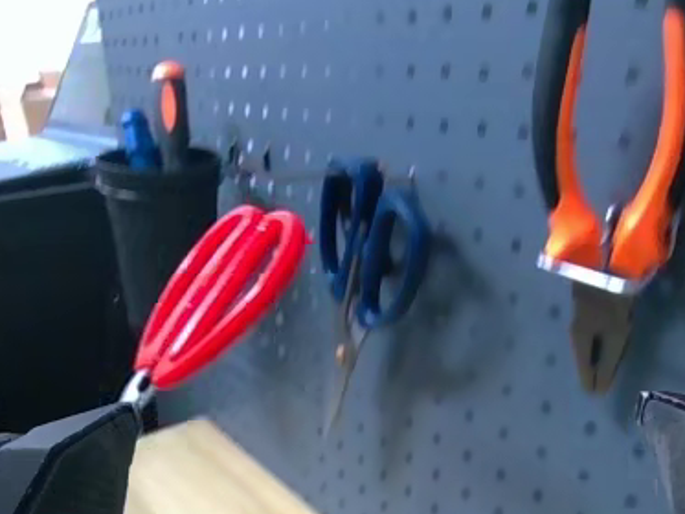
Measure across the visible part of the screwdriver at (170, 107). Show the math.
Actual span: about 7.2 cm
Edge pixels: (166, 61), (176, 169)
Apparent span = sqrt((176 - 166)^2 + (169 - 61)^2) = 108 px
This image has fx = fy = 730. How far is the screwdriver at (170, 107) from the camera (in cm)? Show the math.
Depth = focal length * actual span / apparent span = 730 * 7.2 / 108 = 48.7 cm
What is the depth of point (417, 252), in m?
0.35
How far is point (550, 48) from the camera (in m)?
0.24
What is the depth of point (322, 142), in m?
0.42
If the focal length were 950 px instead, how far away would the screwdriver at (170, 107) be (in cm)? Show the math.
Depth = focal length * actual span / apparent span = 950 * 7.2 / 108 = 63.3 cm
